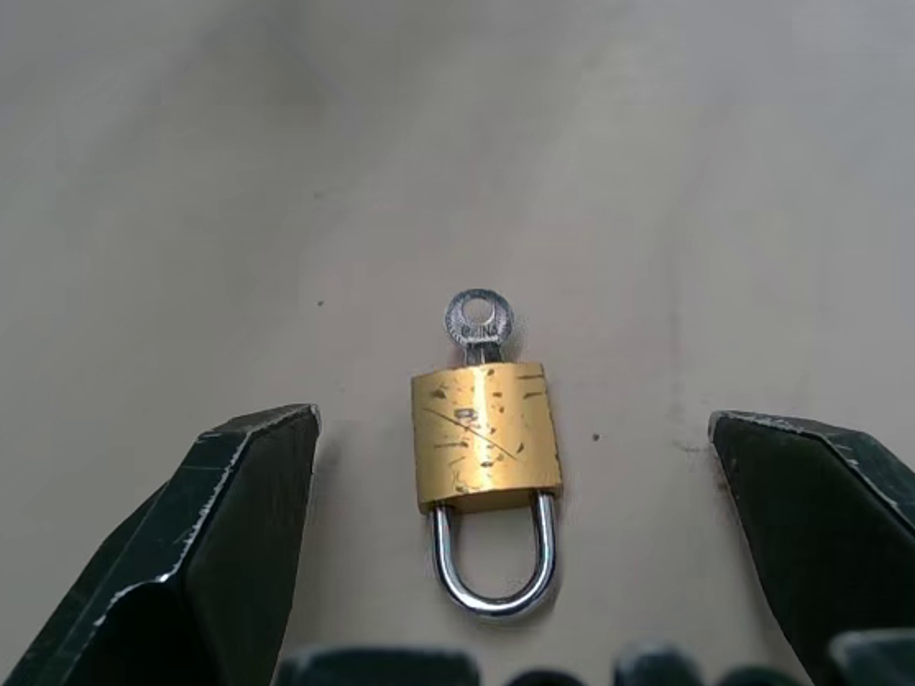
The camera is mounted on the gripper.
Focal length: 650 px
Q1. How wide does the brass padlock seen at (485,442) measure?
A1. 2 cm

Q2. The brass padlock seen at (485,442) is how far from the camera?
A2. 10 cm

